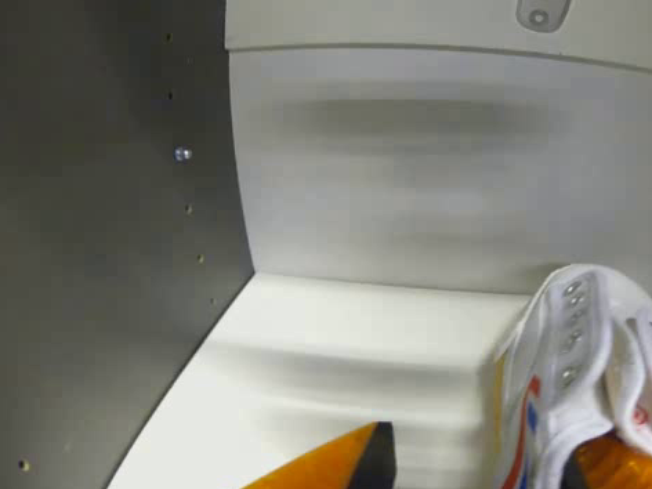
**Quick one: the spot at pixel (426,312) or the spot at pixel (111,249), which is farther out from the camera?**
spot at pixel (426,312)

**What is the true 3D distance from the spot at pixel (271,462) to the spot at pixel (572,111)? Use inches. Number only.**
9.3

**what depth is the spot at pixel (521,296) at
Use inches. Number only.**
9.9

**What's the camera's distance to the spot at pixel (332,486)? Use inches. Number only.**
4.2

